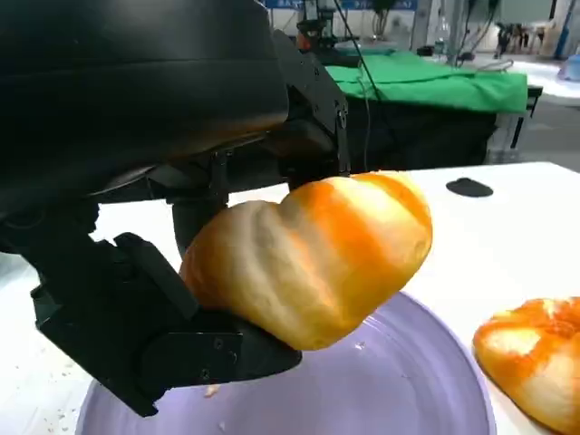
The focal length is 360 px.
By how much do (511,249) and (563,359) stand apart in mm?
178

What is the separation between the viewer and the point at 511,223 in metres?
0.387

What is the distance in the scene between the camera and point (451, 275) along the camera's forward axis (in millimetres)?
302

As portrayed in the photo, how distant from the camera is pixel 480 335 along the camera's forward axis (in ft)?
0.707

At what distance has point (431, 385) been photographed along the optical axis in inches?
7.74

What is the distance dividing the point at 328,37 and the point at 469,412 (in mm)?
1129

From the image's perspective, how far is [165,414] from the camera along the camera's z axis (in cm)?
18.5

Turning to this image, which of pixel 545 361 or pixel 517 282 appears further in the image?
pixel 517 282

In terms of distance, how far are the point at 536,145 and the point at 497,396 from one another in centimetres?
75.4

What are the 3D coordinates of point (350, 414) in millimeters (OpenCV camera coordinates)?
(29, 105, 189)

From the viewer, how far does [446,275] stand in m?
0.302

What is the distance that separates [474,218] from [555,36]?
5.688m

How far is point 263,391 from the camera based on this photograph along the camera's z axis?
0.201 metres

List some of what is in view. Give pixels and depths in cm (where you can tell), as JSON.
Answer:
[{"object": "plate floor", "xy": [399, 389], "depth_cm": 20.2}, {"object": "bread", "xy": [308, 257]}]

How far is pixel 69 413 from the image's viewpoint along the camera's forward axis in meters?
0.192

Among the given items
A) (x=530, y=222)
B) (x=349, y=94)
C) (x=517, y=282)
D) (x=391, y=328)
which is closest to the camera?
(x=391, y=328)

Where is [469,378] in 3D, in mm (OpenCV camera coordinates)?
(90, 82, 182)

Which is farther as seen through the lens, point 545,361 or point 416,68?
point 416,68
